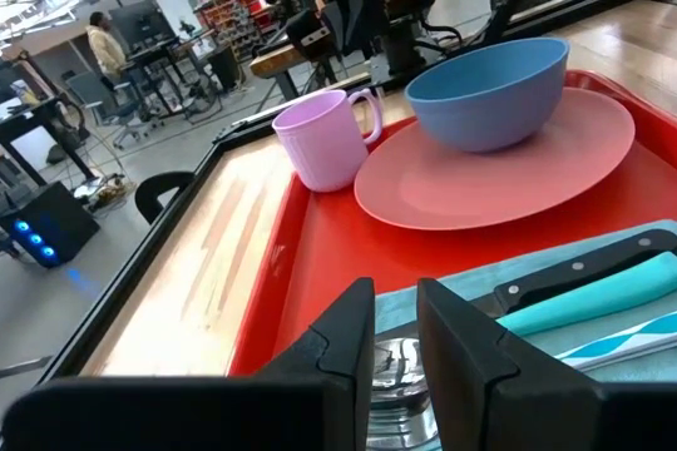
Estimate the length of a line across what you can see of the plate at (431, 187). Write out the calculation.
Physical size ~ 23.4 cm
Edges: (357, 196), (634, 132)
Size in pixels = sqrt((634 - 357)**2 + (196 - 132)**2) = 284 px
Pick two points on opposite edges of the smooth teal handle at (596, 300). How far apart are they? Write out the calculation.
Physical size ~ 1.9 cm
Edges: (590, 283), (602, 315)
Size in pixels = sqrt((602 - 590)**2 + (315 - 283)**2) = 34 px
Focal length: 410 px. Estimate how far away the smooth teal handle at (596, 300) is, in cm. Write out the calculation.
Depth = focal length * physical size / size in pixels = 410 * 1.9 / 34 = 22.9 cm
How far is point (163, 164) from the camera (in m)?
3.764
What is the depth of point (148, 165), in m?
3.934
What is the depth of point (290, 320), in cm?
32.5
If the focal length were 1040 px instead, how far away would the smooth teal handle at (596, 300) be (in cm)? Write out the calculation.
Depth = focal length * physical size / size in pixels = 1040 * 1.9 / 34 = 58.1 cm
